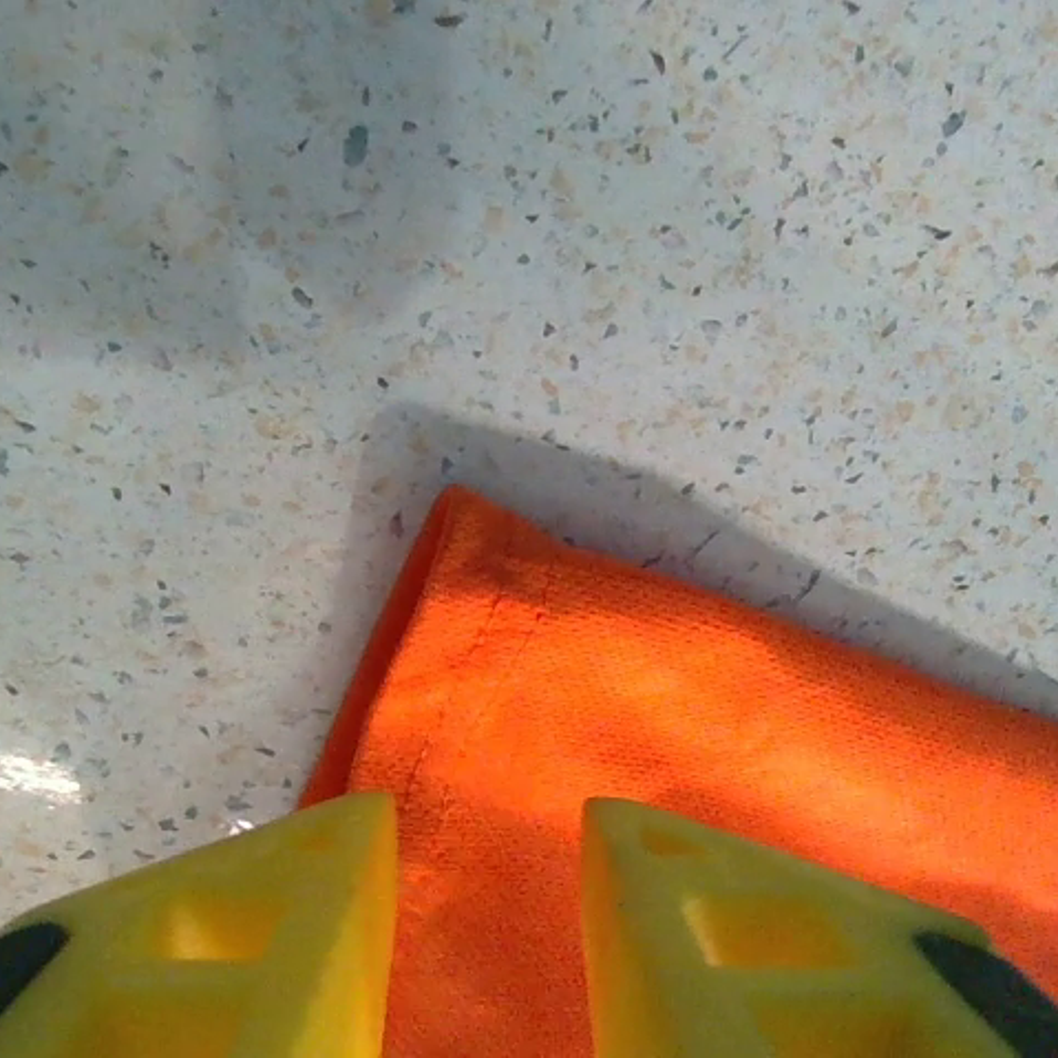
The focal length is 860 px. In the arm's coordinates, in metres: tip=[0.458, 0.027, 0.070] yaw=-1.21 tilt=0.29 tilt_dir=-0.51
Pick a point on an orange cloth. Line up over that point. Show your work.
Orange cloth: pixel (542, 676)
Spot straight below the gripper: (423, 663)
Gap right in the picture ≈ 0.019 m
Gap up in the picture ≈ -0.003 m
Picture right, in the arm's axes = (cos(yaw), sin(yaw)) = (cos(-1.21), sin(-1.21)) = (0.353, -0.936)
Picture up, in the arm's axes = (-sin(yaw), cos(yaw)) = (0.936, 0.353)
Move = gap right × picture right + gap up × picture up = 0.019 × (0.353, -0.936) + (-0.003) × (0.936, 0.353) = (0.004, -0.019) m
Target = tip + move = (0.458, 0.027) + (0.004, -0.019) = (0.462, 0.008) m
Distance to move = √(0.004² + (-0.019)²) = 0.019 m
Lined up before moving (within 0.02 m)? 0.019 < 0.02, so yes
